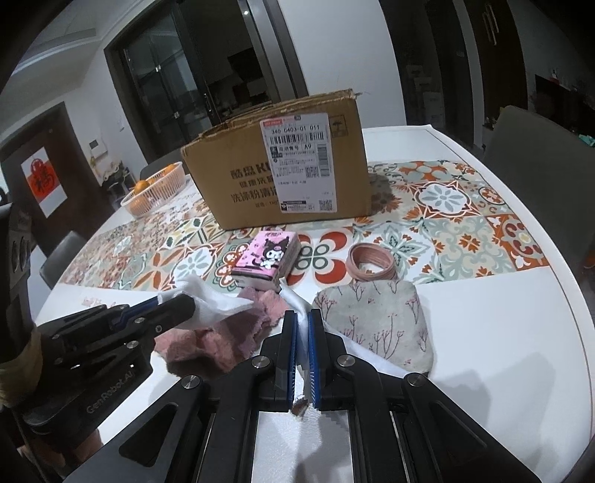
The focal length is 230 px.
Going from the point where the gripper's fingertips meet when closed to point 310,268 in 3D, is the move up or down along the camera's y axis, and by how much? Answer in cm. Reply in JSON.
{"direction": "up", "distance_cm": 2.4}

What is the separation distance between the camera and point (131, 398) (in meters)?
0.16

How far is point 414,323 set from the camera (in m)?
0.14

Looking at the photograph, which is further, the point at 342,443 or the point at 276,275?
the point at 276,275

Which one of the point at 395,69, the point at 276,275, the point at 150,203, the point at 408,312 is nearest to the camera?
the point at 408,312

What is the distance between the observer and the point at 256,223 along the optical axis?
0.32 metres

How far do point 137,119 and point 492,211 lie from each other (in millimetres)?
2369

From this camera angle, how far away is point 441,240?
0.22 metres

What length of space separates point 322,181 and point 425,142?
36.9 centimetres

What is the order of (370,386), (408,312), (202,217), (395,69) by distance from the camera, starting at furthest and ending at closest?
(395,69) → (202,217) → (408,312) → (370,386)

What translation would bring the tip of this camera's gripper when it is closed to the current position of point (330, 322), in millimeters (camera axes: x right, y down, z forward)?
(21, 12, 34)

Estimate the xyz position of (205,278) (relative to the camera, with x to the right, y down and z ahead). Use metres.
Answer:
(-0.122, 0.029, 0.275)

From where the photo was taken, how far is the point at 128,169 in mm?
1701

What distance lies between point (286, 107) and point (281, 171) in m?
0.15

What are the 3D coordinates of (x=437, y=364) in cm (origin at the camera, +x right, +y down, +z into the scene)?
(10.1, 8.0, 13.4)

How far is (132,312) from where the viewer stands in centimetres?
11.9

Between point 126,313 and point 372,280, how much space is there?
0.19 m

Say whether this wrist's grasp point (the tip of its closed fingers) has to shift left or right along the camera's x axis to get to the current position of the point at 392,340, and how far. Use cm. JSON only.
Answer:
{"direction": "right", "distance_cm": 6.5}

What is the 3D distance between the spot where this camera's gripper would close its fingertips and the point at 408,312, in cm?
8.0

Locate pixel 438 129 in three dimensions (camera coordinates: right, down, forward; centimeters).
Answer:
(198.5, -182.1, 250.3)

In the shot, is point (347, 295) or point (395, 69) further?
point (395, 69)

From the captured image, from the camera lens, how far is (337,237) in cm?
26.5

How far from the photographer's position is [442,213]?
0.808 ft

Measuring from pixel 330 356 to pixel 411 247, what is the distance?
184mm

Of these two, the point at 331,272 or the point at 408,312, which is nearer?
the point at 408,312

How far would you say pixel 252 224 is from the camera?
12.79 inches

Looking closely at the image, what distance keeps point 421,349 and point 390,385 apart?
0.09 metres
